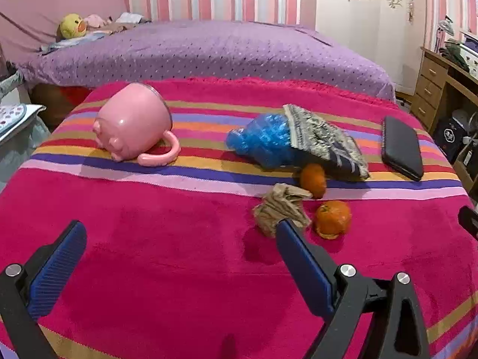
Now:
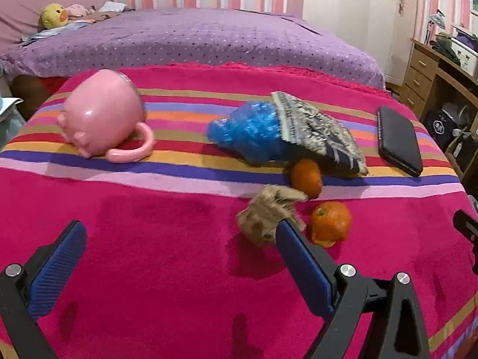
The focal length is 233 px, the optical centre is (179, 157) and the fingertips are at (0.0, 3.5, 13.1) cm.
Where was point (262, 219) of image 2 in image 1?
[273, 211]
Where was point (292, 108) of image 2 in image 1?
[300, 119]
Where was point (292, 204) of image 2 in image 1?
[299, 201]
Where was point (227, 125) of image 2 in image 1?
[243, 134]
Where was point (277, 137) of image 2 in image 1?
[287, 145]
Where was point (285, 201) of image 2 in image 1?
[293, 197]
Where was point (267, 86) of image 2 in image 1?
[280, 99]
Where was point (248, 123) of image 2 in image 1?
[262, 132]
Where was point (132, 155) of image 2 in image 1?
[161, 159]
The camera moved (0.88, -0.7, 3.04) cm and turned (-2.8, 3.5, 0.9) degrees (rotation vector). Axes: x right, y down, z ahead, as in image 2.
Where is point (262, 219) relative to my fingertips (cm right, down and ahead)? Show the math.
Same point in image 1: (273, 211)
Lens distortion: small
Without the rotation = (273, 211) rotated by (2.8, -3.5, -0.9) degrees = (257, 197)
Shift in y = 197 − 219 = -22 px
Pixels from centre = 197 − 157 = 40 px
Depth = (focal length × move down − pixels from centre × move ahead) ÷ shift = (233 × (-0.7) − 40 × 3.04) ÷ (-22) = (-163.1 − 121.6) ÷ (-22) = -284.7 ÷ (-22) = 12.9 cm
Right of the camera ≈ 4.9 cm
Down from the camera ≈ 3.8 cm
Offset = (right, down, depth) − fingertips = (4.9, 3.8, 12.9) − (0.0, 3.5, 13.1) = (4.9, 0.3, -0.2) cm
Would the fingertips close on that exact spot? maybe
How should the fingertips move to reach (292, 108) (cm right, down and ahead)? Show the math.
Same point in image 1: (300, 119)
Lens distortion: too large to triangulate
Depth ≈ 20.7 cm
Right of the camera ≈ 11.1 cm
Down from the camera ≈ -4.8 cm
Offset = (right, down, depth) − fingertips = (11.1, -4.8, 20.7) − (0.0, 3.5, 13.1) = (11.1, -8.3, 7.6) cm
Would the fingertips close on that exact spot? no
